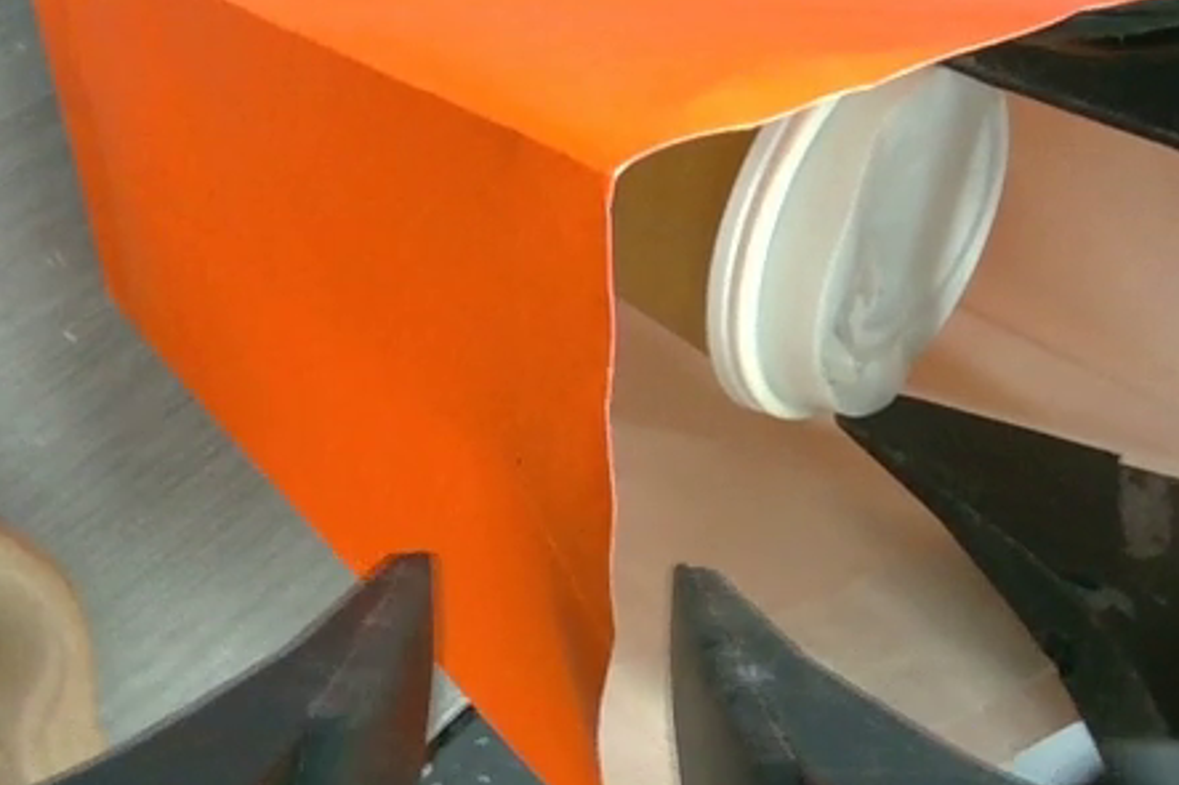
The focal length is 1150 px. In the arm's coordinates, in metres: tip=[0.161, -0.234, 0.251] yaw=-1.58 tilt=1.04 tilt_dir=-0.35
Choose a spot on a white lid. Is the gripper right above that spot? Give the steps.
White lid: pixel (860, 211)
Going straight down, the gripper lands at: (547, 576)
Error right in the image: about 0.088 m
Error up in the image: about 0.068 m
Image right, in the arm's axes = (cos(yaw), sin(yaw)) = (cos(-1.58), sin(-1.58)) = (-0.009, -1.000)
Image up, in the arm's axes = (-sin(yaw), cos(yaw)) = (1.000, -0.009)
Move = error right * image right + error up * image up = 0.088 * (-0.009, -1.000) + 0.068 * (1.000, -0.009) = (0.067, -0.089) m
Target = tip + move = (0.161, -0.234) + (0.067, -0.089) = (0.228, -0.323) m
Length of the move = sqrt(0.067^2 + (-0.089)^2) = 0.111 m
Lined up (within 0.02 m)? 0.111 >= 0.02, so no
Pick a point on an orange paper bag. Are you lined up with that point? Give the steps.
Orange paper bag: pixel (381, 51)
Going straight down, the gripper lands at: (547, 576)
Error right in the image: about -0.020 m
Error up in the image: about 0.069 m
Image right, in the arm's axes = (cos(yaw), sin(yaw)) = (cos(-1.58), sin(-1.58)) = (-0.009, -1.000)
Image up, in the arm's axes = (-sin(yaw), cos(yaw)) = (1.000, -0.009)
Move = error right * image right + error up * image up = -0.020 * (-0.009, -1.000) + 0.069 * (1.000, -0.009) = (0.069, 0.019) m
Target = tip + move = (0.161, -0.234) + (0.069, 0.019) = (0.230, -0.215) m
Length of the move = sqrt(0.069^2 + 0.019^2) = 0.072 m
Lined up (within 0.02 m)? 0.072 >= 0.02, so no
